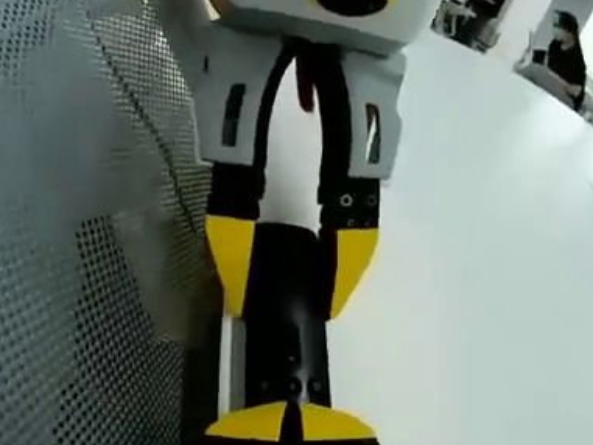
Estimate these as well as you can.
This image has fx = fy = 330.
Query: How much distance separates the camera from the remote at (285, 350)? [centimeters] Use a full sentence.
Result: The remote at (285, 350) lies at roughly 13.0 centimeters from the camera.
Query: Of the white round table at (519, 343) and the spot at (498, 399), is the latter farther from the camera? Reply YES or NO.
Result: NO
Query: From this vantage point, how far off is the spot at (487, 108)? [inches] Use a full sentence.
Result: The camera sees the spot at (487, 108) at a depth of 16.5 inches.
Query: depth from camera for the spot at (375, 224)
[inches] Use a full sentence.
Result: The spot at (375, 224) appears at a camera distance of 5.5 inches.
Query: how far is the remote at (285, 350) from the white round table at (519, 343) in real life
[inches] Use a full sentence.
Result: From the white round table at (519, 343) to the remote at (285, 350) it is 6.8 inches.
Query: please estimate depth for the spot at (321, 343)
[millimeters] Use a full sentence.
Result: The camera sees the spot at (321, 343) at a depth of 139 millimeters.
